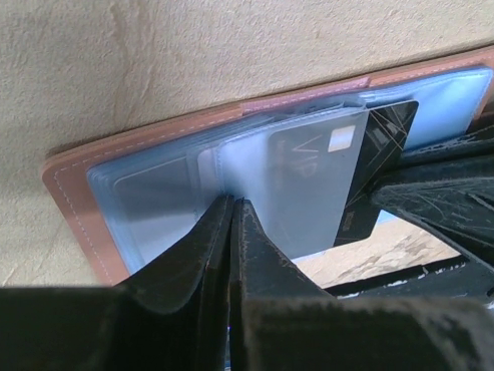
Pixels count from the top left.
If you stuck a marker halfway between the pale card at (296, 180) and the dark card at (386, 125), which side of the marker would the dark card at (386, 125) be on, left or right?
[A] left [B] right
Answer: B
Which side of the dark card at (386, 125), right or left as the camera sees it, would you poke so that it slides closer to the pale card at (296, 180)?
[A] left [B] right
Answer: B
